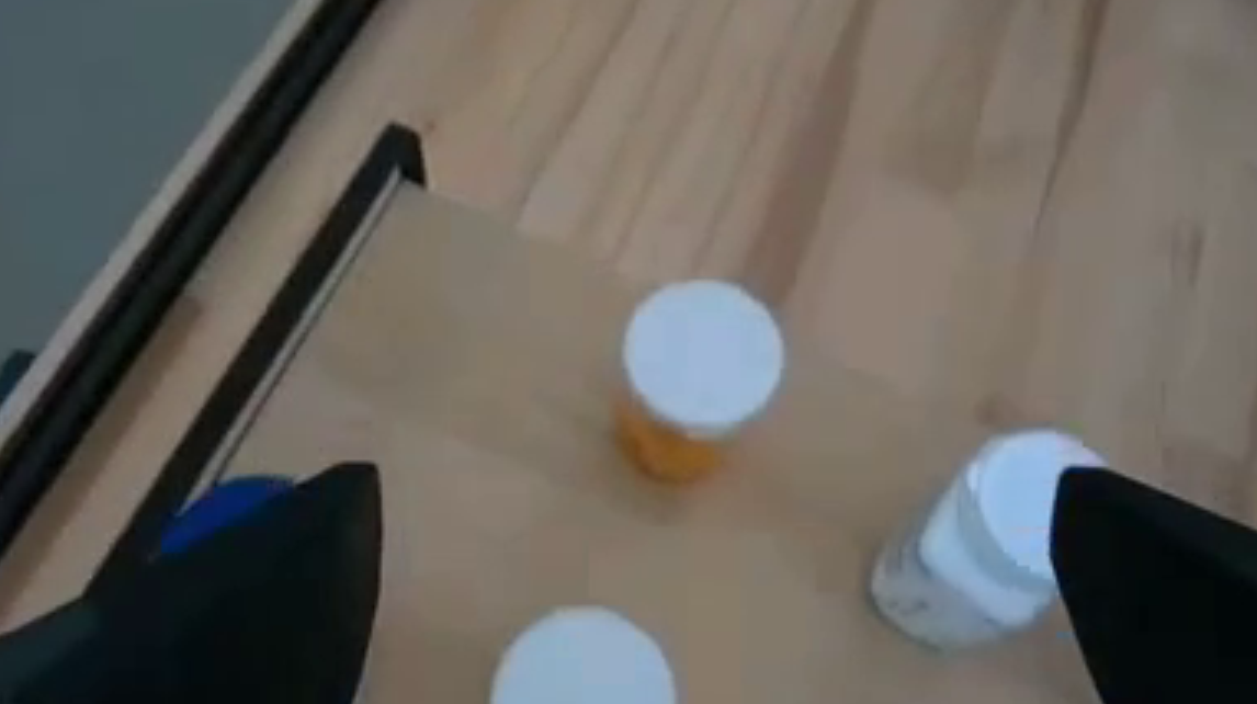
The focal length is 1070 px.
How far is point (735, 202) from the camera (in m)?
0.57
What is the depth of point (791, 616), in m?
0.34
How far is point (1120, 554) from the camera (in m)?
0.10
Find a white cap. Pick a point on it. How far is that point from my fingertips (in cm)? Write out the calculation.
Where the fingertips would meet: at (740, 524), depth ≈ 11.0 cm
White cap: at (705, 333), depth ≈ 30.5 cm
Forward = object depth − fingertip depth = 30.5 − 11.0 = 19.5 cm
Right of the fingertips ≈ 0.8 cm
Down from the fingertips ≈ -2.0 cm
Straight-line distance = √(forward² + right² + down²) = √(19.5² + 0.8² + (-2.0)²) = 19.6 cm
